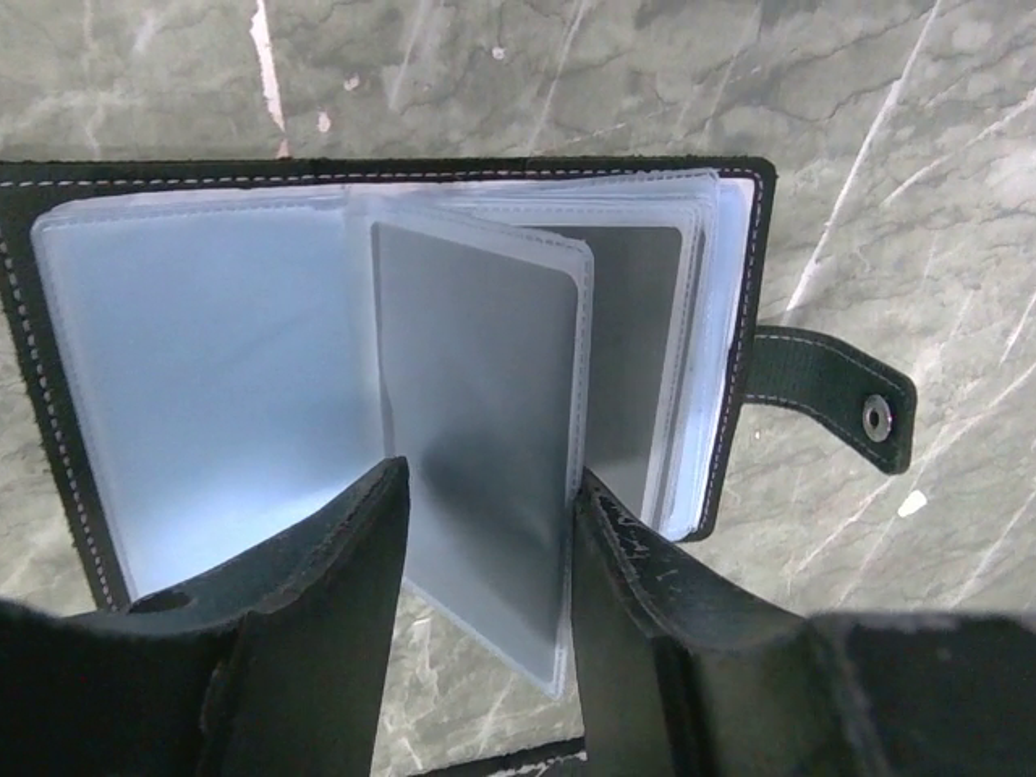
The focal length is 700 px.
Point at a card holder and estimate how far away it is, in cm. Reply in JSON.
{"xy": [331, 314], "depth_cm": 14.6}
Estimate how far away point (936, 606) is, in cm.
24.6
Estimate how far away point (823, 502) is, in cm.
21.0
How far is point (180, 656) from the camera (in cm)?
4.7
